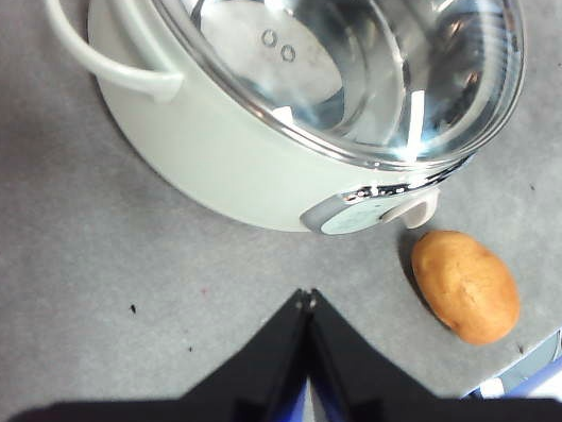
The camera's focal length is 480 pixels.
What distance is there between the spot at (x=410, y=246) and the spot at (x=245, y=193)? Answer in inches. Format: JSON
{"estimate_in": 7.3}
Give the depth of the spot at (x=220, y=293) relative to the camera. Answer in inches. Format: JSON
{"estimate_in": 12.4}
Is the spot at (x=85, y=29) more than 30 in from where the picture was taken? Format: JSON
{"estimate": false}
How far away does the spot at (x=245, y=193) sit from the point where this was shot? Answer in inches. Format: JSON
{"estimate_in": 10.3}
Identify whichever of the spot at (x=410, y=246) and the spot at (x=180, y=215) lies farther from the camera. Format: JSON
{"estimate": "spot at (x=410, y=246)"}
